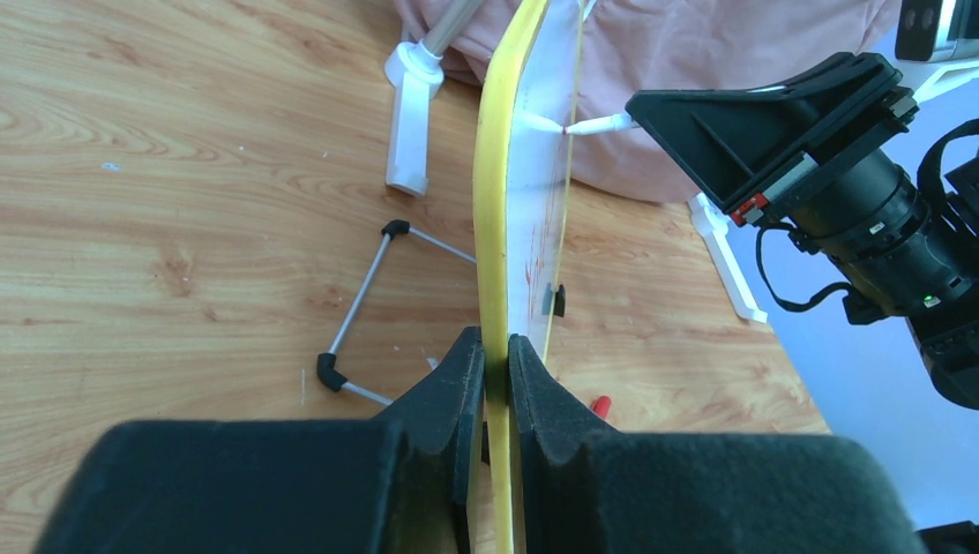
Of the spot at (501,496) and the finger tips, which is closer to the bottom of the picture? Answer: The spot at (501,496) is closer to the bottom edge than the finger tips.
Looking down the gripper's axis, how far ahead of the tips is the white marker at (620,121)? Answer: Looks like 0.175 m.
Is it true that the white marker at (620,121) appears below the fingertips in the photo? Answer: No.
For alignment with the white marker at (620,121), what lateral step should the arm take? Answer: My estimate is 0.068 m right.
